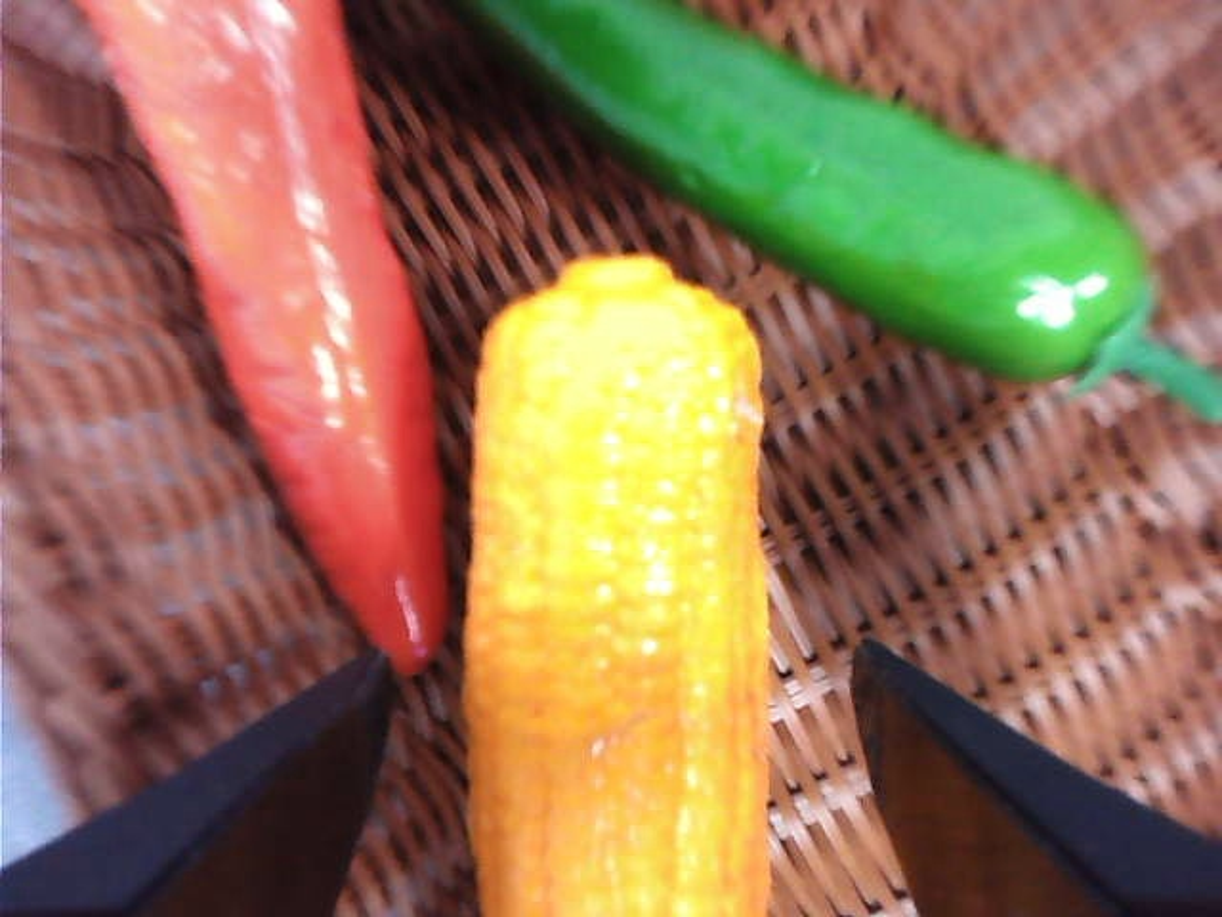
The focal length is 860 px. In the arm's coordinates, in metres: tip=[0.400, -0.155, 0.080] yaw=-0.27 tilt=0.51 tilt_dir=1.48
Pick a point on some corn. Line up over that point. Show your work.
Corn: pixel (615, 595)
Where the gripper would land: (632, 667)
Offset right in the image ≈ -0.002 m
Offset up in the image ≈ 0.010 m
Image right, in the arm's axes = (cos(yaw), sin(yaw)) = (cos(-0.27), sin(-0.27)) = (0.964, -0.267)
Image up, in the arm's axes = (-sin(yaw), cos(yaw)) = (0.267, 0.964)
Move = offset right * image right + offset up * image up = -0.002 * (0.964, -0.267) + 0.010 * (0.267, 0.964) = (0.001, 0.010) m
New position = tip + move = (0.400, -0.155) + (0.001, 0.010) = (0.401, -0.145) m
Length of the move = sqrt(0.001^2 + 0.010^2) = 0.010 m
Lined up already (within 0.02 m)? 0.010 < 0.02, so yes
